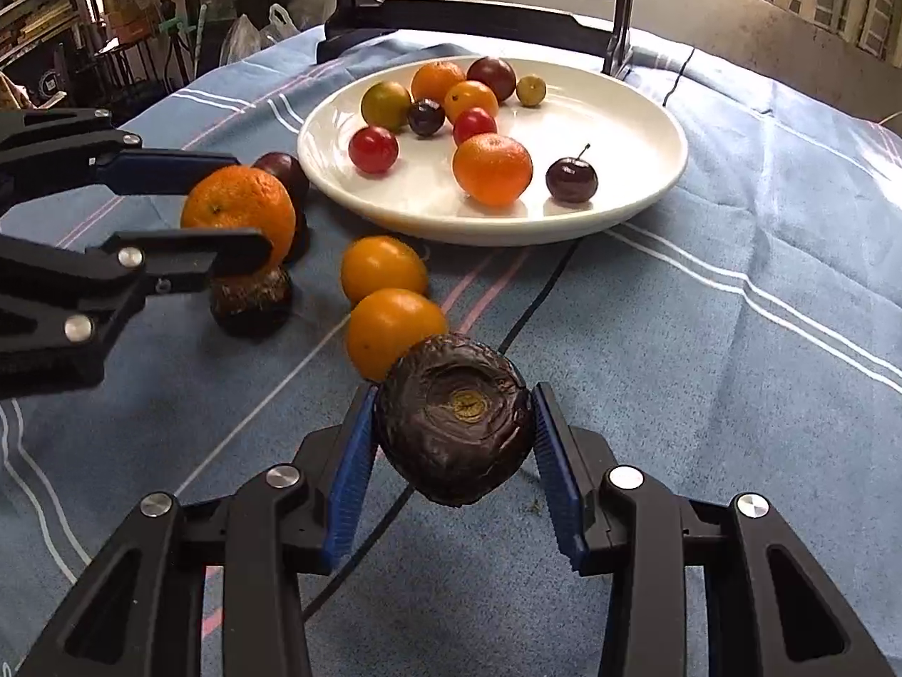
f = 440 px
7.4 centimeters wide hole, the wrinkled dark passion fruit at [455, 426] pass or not yes
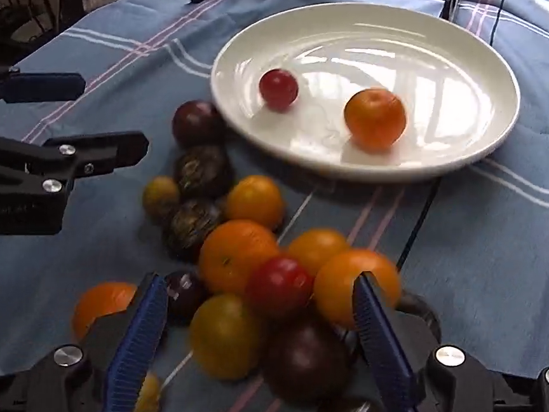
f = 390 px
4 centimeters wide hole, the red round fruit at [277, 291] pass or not yes
